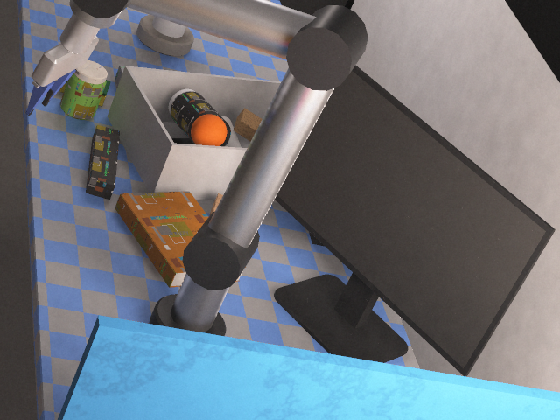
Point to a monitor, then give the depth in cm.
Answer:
[403,232], 219.3 cm

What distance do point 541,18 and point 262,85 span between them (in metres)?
3.089

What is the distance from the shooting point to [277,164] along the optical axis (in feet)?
6.310

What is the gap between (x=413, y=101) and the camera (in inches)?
117.91

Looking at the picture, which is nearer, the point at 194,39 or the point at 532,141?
the point at 532,141

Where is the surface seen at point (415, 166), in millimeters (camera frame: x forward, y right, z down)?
(2155, 222, -71)

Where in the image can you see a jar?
(84, 91)

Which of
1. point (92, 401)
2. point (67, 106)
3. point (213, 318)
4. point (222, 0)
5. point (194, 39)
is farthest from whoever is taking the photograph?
point (194, 39)

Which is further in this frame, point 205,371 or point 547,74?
point 547,74

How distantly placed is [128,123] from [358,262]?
1.832 ft

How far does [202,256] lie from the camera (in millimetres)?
2008

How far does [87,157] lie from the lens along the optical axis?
2460 mm

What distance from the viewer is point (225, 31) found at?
72.24 inches

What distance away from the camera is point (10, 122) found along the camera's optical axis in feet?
13.463

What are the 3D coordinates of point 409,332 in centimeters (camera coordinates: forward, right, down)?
(279.5, 27.7, 26.0)

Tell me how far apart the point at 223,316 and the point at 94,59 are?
802 mm

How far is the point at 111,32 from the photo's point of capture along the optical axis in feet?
9.510

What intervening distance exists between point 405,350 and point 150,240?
19.29 inches

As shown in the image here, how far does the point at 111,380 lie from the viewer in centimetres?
169.2
